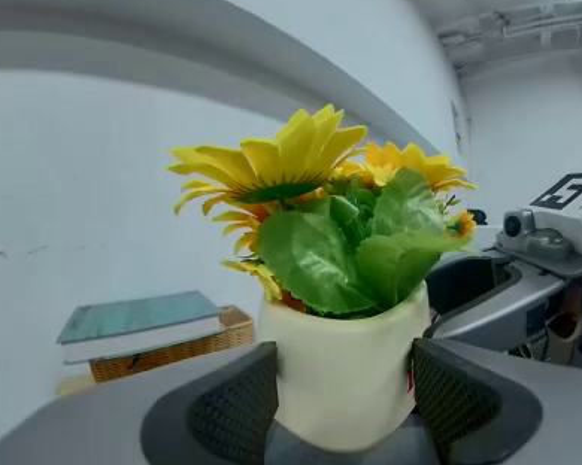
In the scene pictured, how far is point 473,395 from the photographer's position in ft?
0.14

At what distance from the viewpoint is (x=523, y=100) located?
1.57 m

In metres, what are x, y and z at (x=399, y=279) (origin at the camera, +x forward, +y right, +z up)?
(0.082, 0.042, -0.019)

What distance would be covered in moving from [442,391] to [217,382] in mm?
75

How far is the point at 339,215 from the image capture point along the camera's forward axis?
95 millimetres

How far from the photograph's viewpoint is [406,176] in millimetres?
89

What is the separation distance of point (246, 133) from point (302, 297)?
0.57 metres

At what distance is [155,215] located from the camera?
0.46 meters

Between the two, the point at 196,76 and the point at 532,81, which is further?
the point at 532,81

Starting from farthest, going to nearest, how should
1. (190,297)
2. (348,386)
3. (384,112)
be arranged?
(384,112), (190,297), (348,386)

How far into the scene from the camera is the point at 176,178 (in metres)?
0.48

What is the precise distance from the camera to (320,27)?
48.2 centimetres

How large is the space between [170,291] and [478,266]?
0.54 m

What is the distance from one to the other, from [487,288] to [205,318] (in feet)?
1.25

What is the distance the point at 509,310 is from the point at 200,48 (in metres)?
0.71

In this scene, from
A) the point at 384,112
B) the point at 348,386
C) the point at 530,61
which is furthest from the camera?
the point at 530,61

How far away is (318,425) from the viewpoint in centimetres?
8.5

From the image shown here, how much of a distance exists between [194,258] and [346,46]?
72.1cm

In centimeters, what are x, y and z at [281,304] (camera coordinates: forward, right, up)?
(9.6, -0.5, -3.1)

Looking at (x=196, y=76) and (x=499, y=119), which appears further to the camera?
(x=499, y=119)

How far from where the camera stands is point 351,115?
2.657 feet

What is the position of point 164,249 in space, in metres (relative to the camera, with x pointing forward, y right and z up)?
(0.469, -0.269, -0.036)

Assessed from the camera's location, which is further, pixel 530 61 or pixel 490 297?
pixel 530 61
